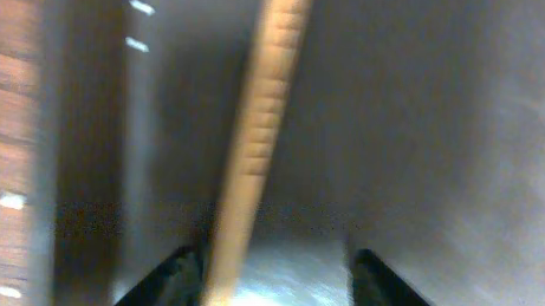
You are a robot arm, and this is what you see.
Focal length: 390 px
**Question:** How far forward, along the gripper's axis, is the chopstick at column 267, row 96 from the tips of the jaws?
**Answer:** 1.6 centimeters

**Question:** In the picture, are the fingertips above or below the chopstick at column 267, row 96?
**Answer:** Below

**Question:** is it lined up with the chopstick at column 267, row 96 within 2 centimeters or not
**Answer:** No

